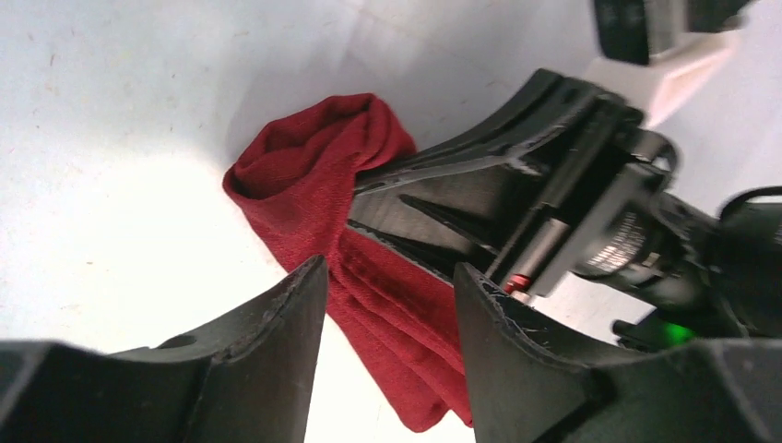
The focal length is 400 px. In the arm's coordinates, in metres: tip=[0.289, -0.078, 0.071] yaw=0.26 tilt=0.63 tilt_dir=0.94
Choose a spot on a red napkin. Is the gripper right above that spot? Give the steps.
Red napkin: pixel (289, 180)
Where the gripper would land: (326, 206)
Offset right in the image ~ -0.020 m
Offset up in the image ~ 0.024 m
Image right, in the arm's axes = (cos(yaw), sin(yaw)) = (cos(0.26), sin(0.26)) = (0.966, 0.257)
Image up, in the arm's axes = (-sin(yaw), cos(yaw)) = (-0.257, 0.966)
Move = offset right * image right + offset up * image up = -0.020 * (0.966, 0.257) + 0.024 * (-0.257, 0.966) = (-0.025, 0.018) m
Target = tip + move = (0.289, -0.078) + (-0.025, 0.018) = (0.264, -0.060) m
Length of the move = sqrt((-0.025)**2 + 0.018**2) = 0.031 m
Lined up (within 0.02 m)? 0.031 >= 0.02, so no
